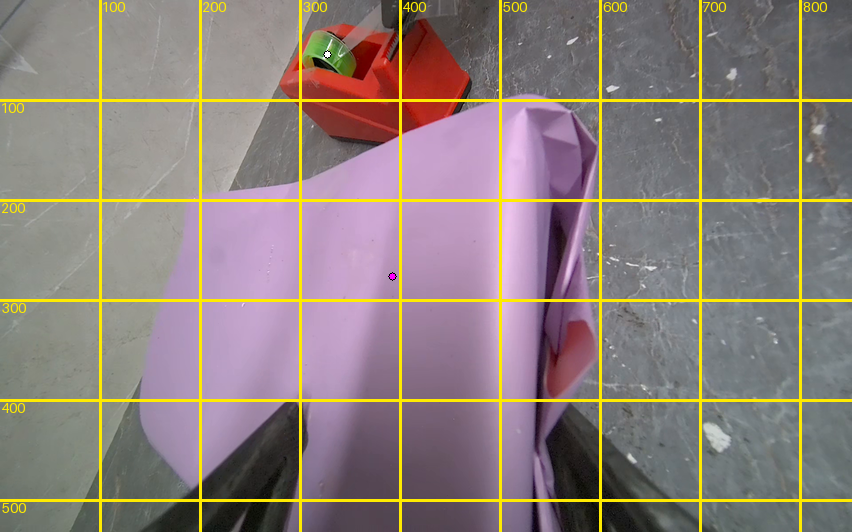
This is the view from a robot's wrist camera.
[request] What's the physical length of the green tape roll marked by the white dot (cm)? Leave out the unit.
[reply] 4.0
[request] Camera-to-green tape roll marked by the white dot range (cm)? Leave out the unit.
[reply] 22.3
